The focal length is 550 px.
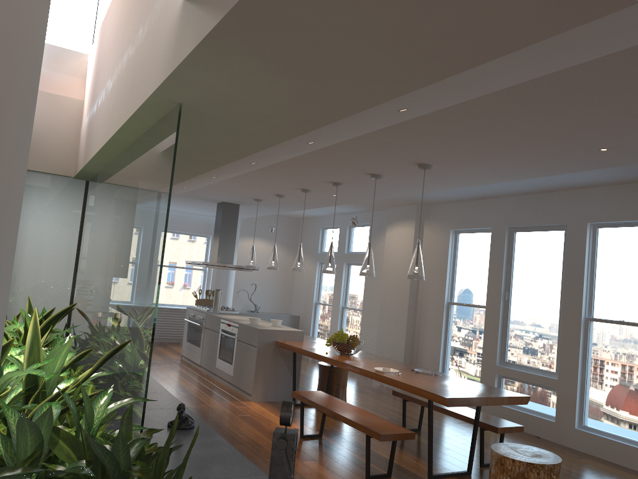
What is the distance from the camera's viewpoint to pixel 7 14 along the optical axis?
176cm

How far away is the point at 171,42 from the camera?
8.12ft

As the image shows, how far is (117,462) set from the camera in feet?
6.40

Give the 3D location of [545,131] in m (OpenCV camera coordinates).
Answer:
(1.45, -0.69, 3.53)

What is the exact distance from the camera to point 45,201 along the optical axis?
5712 mm

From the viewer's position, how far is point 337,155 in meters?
4.74

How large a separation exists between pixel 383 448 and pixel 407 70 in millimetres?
3856

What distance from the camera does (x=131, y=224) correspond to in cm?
350

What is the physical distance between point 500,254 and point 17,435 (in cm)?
590

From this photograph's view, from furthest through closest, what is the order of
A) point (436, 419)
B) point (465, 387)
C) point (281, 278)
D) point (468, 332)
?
point (281, 278) → point (468, 332) → point (436, 419) → point (465, 387)

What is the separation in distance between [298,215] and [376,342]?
3384mm

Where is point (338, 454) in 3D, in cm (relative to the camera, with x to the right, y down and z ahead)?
(16, 182, 468)

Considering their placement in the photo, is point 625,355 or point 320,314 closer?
point 625,355

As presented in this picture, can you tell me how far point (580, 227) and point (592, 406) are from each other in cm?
184

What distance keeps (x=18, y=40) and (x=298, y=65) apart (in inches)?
38.3

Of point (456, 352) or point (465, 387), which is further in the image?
point (456, 352)

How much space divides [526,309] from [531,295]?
0.60ft

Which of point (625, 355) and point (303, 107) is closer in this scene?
point (303, 107)

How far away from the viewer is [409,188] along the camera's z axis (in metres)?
5.90

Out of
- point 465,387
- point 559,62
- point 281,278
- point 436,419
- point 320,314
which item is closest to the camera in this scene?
point 559,62

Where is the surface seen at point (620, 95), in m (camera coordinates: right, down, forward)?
(1.54, -0.73, 2.81)

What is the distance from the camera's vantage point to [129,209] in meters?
3.62

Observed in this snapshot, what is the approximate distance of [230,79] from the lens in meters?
2.40
